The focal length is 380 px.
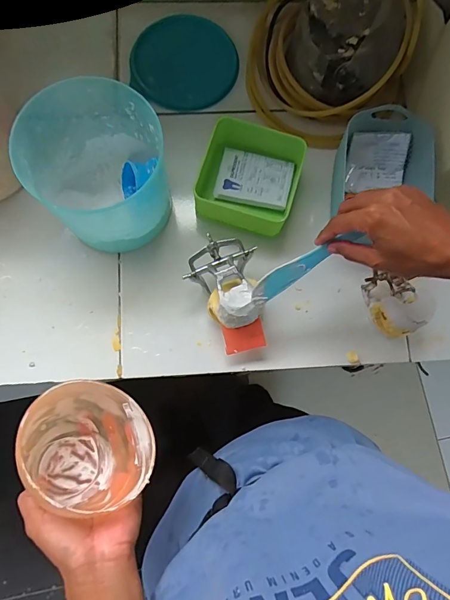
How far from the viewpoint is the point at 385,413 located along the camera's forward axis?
1.32 meters

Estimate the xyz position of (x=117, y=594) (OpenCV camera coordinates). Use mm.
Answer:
(-86, 236, 308)

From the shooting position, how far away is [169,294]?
21.25 inches

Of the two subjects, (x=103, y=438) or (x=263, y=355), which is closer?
(x=103, y=438)

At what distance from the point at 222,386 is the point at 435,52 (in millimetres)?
967

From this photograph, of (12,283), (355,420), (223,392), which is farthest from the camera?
(355,420)

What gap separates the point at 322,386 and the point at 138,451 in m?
1.07

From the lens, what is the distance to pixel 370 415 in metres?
1.33

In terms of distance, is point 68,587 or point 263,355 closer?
point 68,587

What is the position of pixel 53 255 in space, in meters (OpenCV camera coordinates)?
(-0.244, -0.063, 0.547)

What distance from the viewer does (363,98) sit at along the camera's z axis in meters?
0.55

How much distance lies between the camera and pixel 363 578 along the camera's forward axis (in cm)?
22.6

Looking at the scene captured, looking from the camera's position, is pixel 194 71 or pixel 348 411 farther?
pixel 348 411

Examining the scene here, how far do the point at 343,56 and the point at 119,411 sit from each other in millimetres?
543

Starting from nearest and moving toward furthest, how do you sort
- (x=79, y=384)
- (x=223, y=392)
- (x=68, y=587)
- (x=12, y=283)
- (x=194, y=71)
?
(x=68, y=587) → (x=79, y=384) → (x=12, y=283) → (x=194, y=71) → (x=223, y=392)

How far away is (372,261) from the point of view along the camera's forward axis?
376mm

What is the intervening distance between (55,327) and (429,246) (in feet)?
1.51

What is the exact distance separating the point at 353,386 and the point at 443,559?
1169mm

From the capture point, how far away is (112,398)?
398 millimetres

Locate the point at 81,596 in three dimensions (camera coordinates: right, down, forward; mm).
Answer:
(-114, 236, 305)

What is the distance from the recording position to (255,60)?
607 mm

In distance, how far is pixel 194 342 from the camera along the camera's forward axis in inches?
20.76

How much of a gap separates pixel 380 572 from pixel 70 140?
551mm
